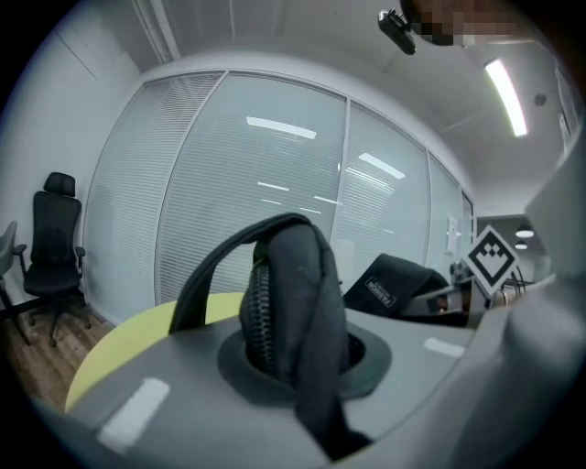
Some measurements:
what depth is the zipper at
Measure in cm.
7.1 cm
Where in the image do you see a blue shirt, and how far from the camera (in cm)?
not visible
